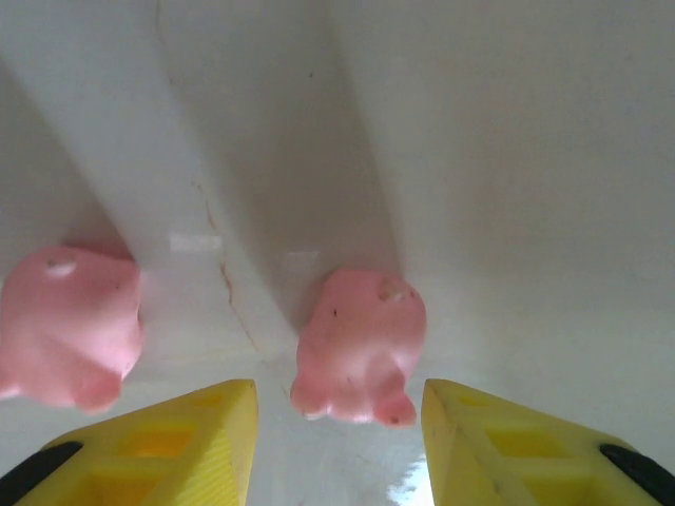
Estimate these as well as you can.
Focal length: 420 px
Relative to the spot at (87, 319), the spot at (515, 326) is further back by 32 millimeters.
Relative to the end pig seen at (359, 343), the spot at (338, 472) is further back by 57 millimeters.
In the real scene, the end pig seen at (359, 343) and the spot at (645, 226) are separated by 86 millimeters, point to point.
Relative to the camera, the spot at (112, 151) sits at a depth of 100 millimeters.
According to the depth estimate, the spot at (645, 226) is 113 millimeters from the camera.
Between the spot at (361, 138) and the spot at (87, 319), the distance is 77 millimeters.
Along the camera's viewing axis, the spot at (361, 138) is 100 millimeters out.
